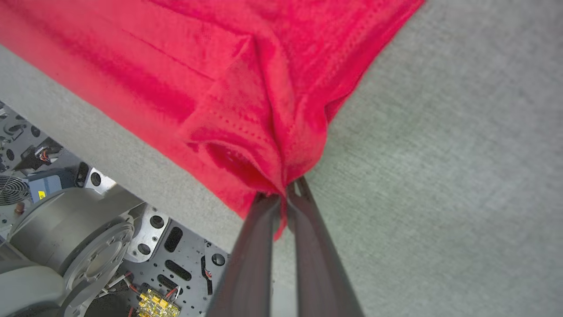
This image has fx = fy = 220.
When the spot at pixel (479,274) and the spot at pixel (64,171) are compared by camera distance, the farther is the spot at pixel (64,171).
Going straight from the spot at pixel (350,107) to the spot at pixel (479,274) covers 110 mm.
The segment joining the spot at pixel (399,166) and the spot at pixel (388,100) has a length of 31 mm.
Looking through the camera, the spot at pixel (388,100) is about 90 mm away.
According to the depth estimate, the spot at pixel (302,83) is 90 mm from the camera.
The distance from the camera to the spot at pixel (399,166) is 97 mm.
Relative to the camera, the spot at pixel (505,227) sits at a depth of 97 mm.
